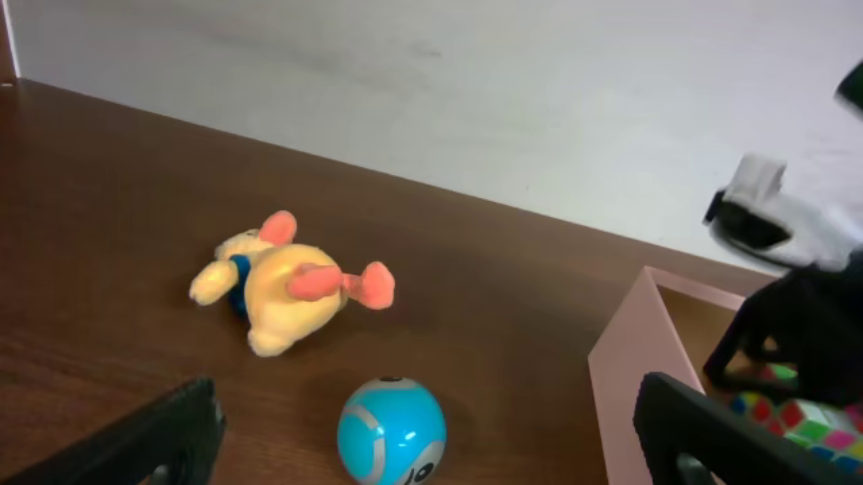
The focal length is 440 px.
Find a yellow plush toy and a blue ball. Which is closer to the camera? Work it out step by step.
Yellow plush toy: pixel (283, 282), depth ≈ 27.7 cm
Blue ball: pixel (391, 422), depth ≈ 21.6 cm
Comparison: 21.6 < 27.7
Closer: blue ball
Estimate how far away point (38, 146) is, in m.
0.443
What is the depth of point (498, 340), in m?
0.375
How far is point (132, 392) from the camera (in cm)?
25.1
